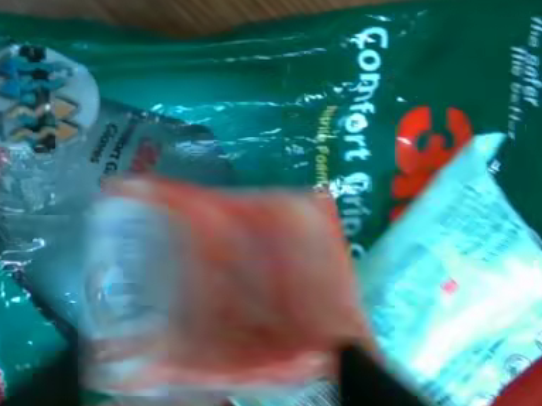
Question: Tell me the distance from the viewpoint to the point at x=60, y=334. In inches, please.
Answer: 5.5 inches

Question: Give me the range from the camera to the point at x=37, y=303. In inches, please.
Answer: 5.3 inches

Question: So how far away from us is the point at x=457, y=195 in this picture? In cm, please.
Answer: 16.2 centimetres

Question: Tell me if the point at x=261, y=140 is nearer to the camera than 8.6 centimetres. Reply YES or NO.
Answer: NO

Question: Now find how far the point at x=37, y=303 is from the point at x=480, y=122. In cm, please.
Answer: 16.2 centimetres

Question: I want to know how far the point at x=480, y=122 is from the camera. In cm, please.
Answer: 17.2 centimetres

